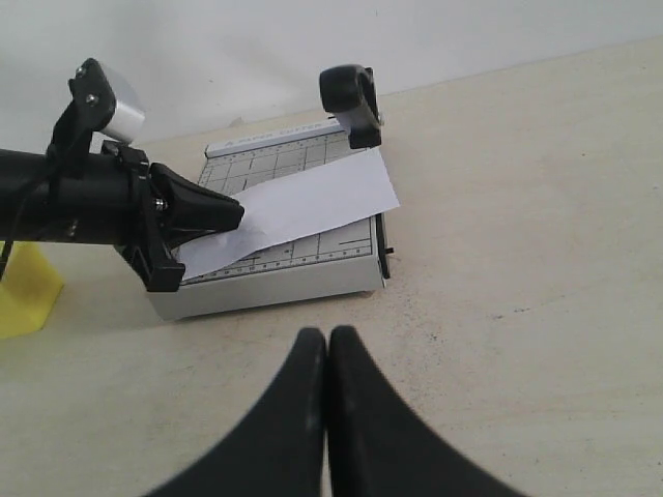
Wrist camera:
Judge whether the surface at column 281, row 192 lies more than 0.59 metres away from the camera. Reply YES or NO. NO
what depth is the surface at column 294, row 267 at around 36.7 centimetres
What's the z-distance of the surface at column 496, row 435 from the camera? around 27.4 centimetres
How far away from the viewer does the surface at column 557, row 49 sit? around 61.3 centimetres
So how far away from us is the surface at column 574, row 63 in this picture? around 59.5 centimetres
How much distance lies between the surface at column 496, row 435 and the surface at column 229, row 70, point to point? around 53.9 centimetres
